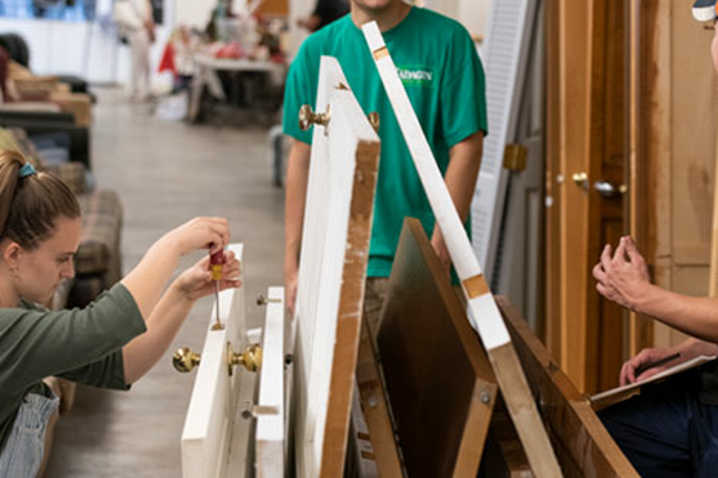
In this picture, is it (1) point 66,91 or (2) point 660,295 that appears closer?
(2) point 660,295

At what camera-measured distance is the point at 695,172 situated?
3552 millimetres

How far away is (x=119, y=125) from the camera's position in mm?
16571

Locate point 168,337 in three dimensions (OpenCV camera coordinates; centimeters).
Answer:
(-37, 19, 230)

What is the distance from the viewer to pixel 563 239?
4258 millimetres

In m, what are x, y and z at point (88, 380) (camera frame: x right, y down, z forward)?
(-0.53, 0.28, 2.33)

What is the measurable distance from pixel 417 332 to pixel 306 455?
0.49 m

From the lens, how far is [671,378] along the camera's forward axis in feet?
7.84

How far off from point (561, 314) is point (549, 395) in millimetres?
2211

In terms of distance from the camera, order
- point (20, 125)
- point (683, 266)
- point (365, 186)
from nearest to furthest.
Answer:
point (365, 186) < point (683, 266) < point (20, 125)

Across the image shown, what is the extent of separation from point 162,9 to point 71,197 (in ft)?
69.4

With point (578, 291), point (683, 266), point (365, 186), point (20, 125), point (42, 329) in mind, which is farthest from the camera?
point (20, 125)

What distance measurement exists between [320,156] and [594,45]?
7.15 ft

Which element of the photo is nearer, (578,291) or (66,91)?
(578,291)

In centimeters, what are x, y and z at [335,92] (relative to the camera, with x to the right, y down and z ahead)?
(-4, -24, 196)

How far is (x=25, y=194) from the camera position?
6.95ft

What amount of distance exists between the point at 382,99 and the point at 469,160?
282 millimetres

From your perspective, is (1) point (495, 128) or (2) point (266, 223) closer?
(1) point (495, 128)

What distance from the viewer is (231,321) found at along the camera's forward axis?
227 cm

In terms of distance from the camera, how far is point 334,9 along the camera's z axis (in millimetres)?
13495

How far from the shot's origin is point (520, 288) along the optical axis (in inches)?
194

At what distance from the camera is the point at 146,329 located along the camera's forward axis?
2196mm

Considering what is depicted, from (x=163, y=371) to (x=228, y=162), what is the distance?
7664 millimetres
